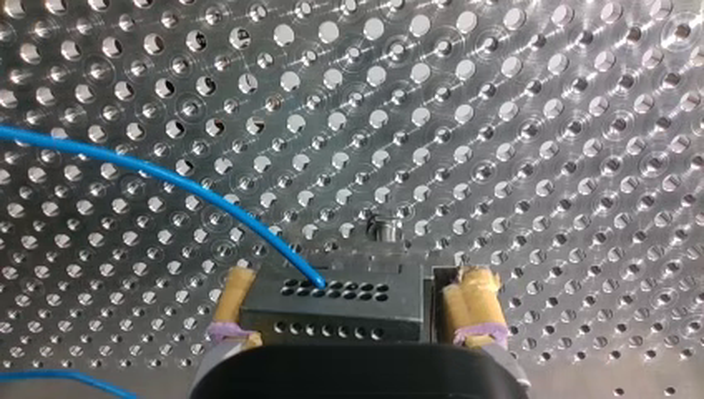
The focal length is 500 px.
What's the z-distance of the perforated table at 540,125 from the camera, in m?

It's roughly 0.237 m from the lens.

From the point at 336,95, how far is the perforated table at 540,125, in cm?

The distance is about 9.8 cm.

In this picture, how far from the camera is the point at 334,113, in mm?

I'd say 238 mm.

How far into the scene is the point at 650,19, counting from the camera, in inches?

I'd say 8.4 in.

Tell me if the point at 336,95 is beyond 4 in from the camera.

Yep.

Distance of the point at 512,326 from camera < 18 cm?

Nope.

